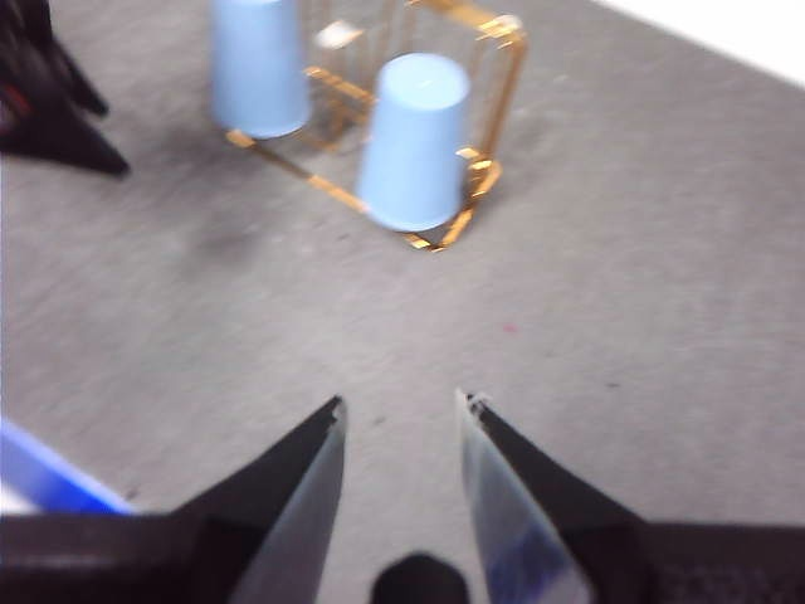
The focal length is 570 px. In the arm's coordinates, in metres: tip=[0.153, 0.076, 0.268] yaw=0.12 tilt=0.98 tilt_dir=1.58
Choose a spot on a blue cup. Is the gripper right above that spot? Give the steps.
Blue cup: at (260, 95)
Going straight down, the gripper lands at: (335, 581)
Offset right in the image ≈ -0.089 m
Offset up in the image ≈ 0.317 m
Image right, in the arm's axes = (cos(yaw), sin(yaw)) = (cos(0.12), sin(0.12)) = (0.993, 0.120)
Image up, in the arm's axes = (-sin(yaw), cos(yaw)) = (-0.120, 0.993)
Move = offset right * image right + offset up * image up = -0.089 * (0.993, 0.120) + 0.317 * (-0.120, 0.993) = (-0.126, 0.304) m
Goal = tip + move = (0.153, 0.076) + (-0.126, 0.304) = (0.027, 0.380) m
Length of the move = sqrt((-0.126)^2 + 0.304^2) = 0.329 m
Lined up (within 0.02 m)? 0.329 >= 0.02, so no
